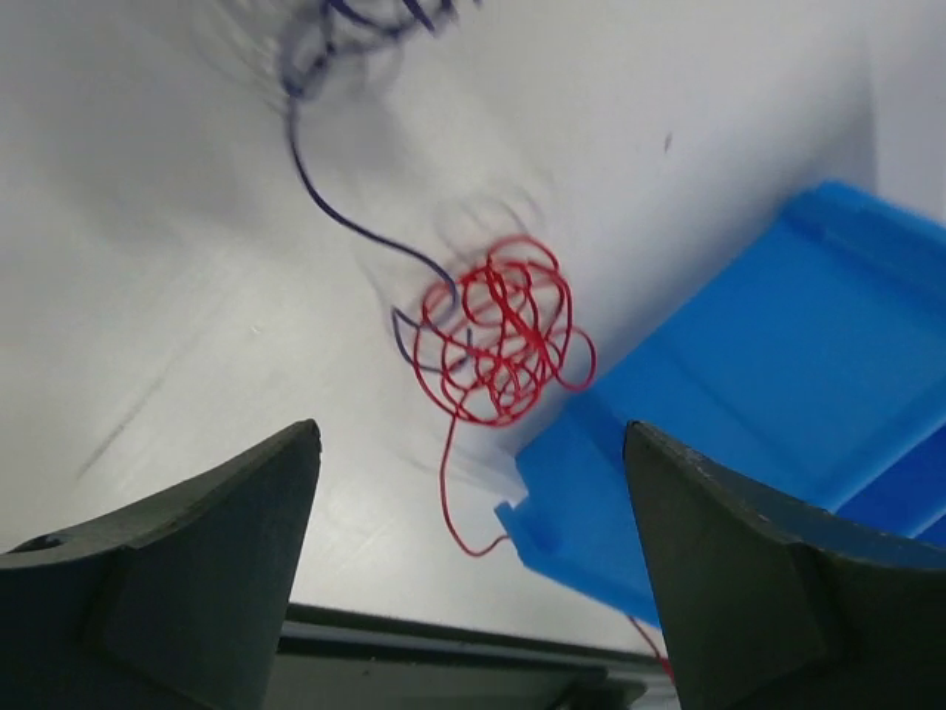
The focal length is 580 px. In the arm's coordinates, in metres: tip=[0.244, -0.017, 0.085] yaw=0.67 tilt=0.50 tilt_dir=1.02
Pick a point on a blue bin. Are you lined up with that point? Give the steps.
Blue bin: at (769, 370)
Going straight down, the gripper lands at: (374, 286)
Error right in the image ~ 0.148 m
Error up in the image ~ -0.051 m
Image right, in the arm's axes = (cos(yaw), sin(yaw)) = (cos(0.67), sin(0.67)) = (0.784, 0.621)
Image up, in the arm's axes = (-sin(yaw), cos(yaw)) = (-0.621, 0.784)
Move = error right * image right + error up * image up = 0.148 * (0.784, 0.621) + (-0.051) * (-0.621, 0.784) = (0.148, 0.052) m
New position = tip + move = (0.244, -0.017) + (0.148, 0.052) = (0.392, 0.035) m
Length of the move = sqrt(0.148**2 + 0.052**2) = 0.157 m
Lined up (within 0.02 m)? 0.157 >= 0.02, so no
